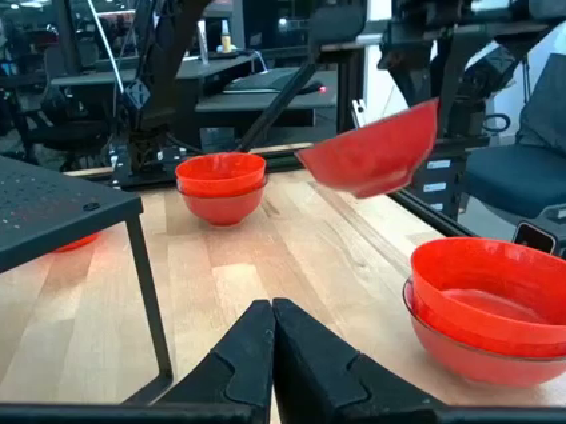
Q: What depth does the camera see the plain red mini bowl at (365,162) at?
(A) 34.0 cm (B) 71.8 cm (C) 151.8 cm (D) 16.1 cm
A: (A) 34.0 cm
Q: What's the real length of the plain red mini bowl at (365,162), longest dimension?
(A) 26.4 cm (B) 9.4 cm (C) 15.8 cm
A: (B) 9.4 cm
